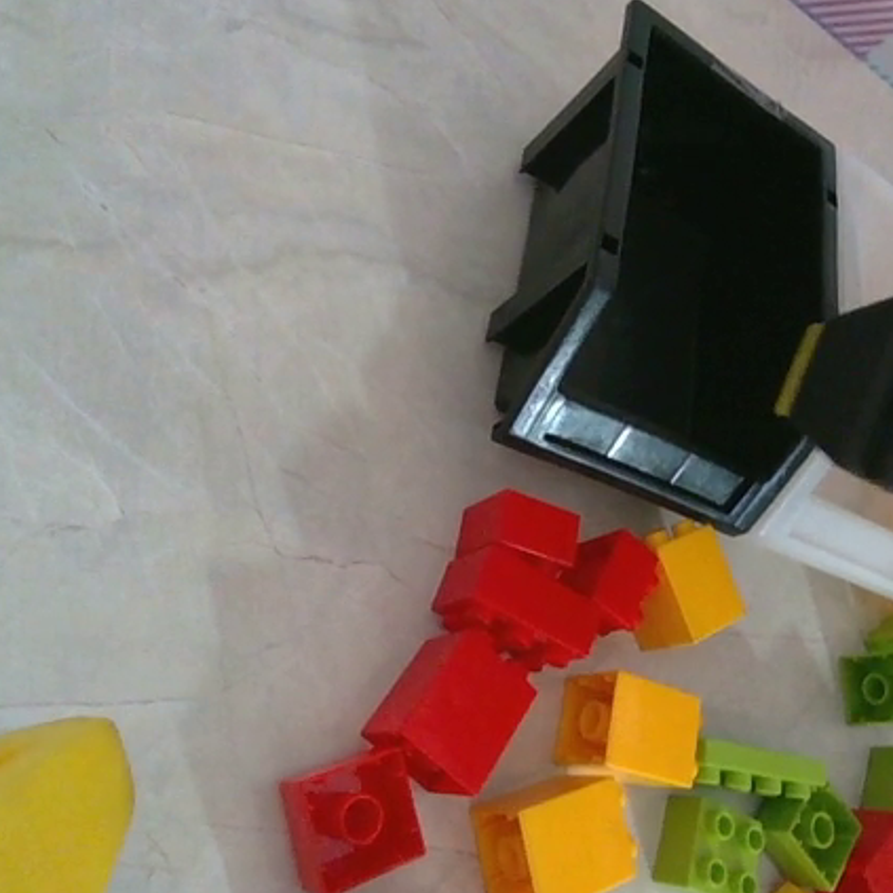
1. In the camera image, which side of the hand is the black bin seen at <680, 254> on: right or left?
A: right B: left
A
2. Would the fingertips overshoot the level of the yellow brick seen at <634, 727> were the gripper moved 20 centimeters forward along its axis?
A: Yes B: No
A
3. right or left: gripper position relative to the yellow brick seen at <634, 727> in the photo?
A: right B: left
B
